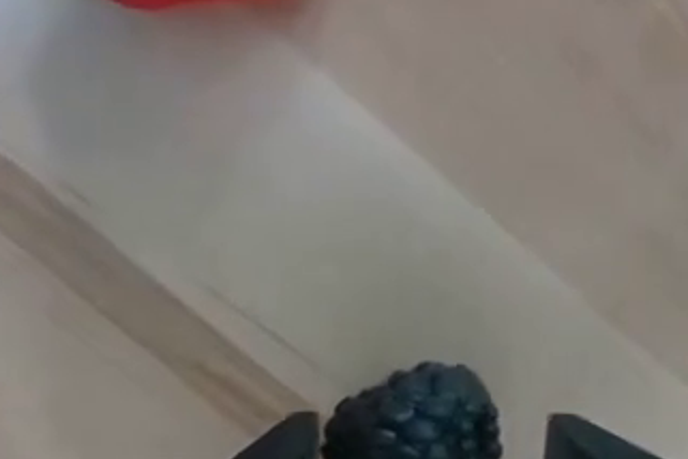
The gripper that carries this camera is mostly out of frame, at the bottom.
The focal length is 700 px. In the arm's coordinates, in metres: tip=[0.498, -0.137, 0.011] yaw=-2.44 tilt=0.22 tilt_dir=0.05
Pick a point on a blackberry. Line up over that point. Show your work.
Blackberry: at (414, 438)
Where the gripper would land: (453, 436)
Gap right in the picture: about -0.006 m
Gap up in the picture: about 0.000 m
Picture right, in the arm's axes = (cos(yaw), sin(yaw)) = (cos(-2.44), sin(-2.44)) = (-0.764, -0.645)
Picture up, in the arm's axes = (-sin(yaw), cos(yaw)) = (0.645, -0.764)
Move = gap right * picture right + gap up * picture up = -0.006 * (-0.764, -0.645) + 0.000 * (0.645, -0.764) = (0.005, 0.004) m
New position = tip + move = (0.498, -0.137) + (0.005, 0.004) = (0.503, -0.133) m
Distance to move = sqrt(0.005^2 + 0.004^2) = 0.006 m
Lined up to begin with (within 0.02 m)? 0.006 < 0.02, so yes
